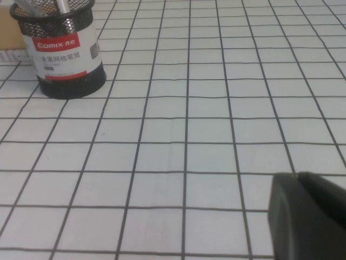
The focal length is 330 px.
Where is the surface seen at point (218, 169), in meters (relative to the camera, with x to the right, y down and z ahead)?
(0.045, 0.033, 0.300)

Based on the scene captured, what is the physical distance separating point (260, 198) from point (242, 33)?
1.034ft

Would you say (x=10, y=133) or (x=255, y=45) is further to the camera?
(x=255, y=45)

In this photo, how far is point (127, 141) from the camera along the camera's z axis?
13.16 inches

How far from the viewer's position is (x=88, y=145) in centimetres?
33.2

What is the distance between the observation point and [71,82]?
0.381m

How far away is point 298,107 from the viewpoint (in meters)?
0.362

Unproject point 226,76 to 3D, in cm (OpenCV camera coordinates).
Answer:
(7.3, -7.3, 41.7)

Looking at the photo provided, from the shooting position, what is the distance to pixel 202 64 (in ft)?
1.450

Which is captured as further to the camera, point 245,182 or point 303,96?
point 303,96

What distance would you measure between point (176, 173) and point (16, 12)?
0.773 ft

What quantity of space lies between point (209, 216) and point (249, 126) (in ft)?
0.392

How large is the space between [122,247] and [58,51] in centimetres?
22.2

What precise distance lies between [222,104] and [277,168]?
0.106m

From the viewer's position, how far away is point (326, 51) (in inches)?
17.72

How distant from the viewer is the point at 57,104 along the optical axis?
388 mm

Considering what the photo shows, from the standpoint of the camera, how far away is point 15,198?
28.6 centimetres

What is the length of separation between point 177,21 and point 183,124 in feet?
0.884

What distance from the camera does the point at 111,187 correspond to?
29.0cm

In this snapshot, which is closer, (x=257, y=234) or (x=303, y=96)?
(x=257, y=234)

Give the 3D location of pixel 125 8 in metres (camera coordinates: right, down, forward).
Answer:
(-0.080, -0.231, 0.607)

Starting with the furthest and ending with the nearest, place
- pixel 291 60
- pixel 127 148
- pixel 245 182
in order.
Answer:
pixel 291 60 > pixel 127 148 > pixel 245 182

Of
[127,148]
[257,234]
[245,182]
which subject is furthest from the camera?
[127,148]
